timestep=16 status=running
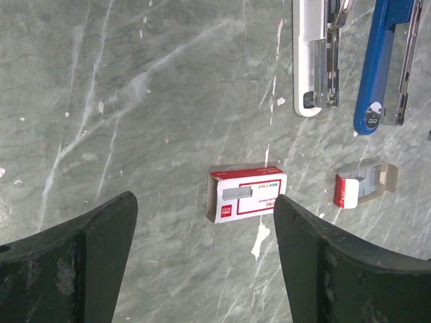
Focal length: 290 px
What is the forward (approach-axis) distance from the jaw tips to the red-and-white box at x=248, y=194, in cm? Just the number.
5.0
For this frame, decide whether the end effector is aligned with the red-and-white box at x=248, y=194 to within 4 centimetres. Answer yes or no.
no
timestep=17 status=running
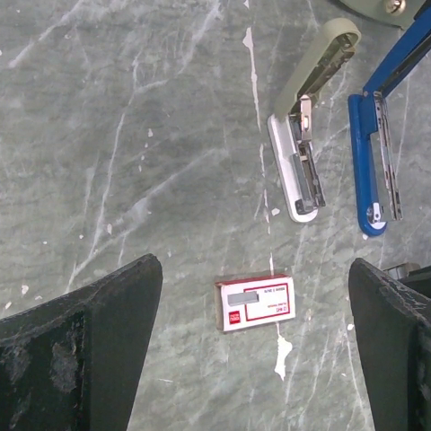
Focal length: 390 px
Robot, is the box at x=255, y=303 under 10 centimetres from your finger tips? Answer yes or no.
no
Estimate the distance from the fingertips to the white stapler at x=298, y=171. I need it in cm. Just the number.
21.6
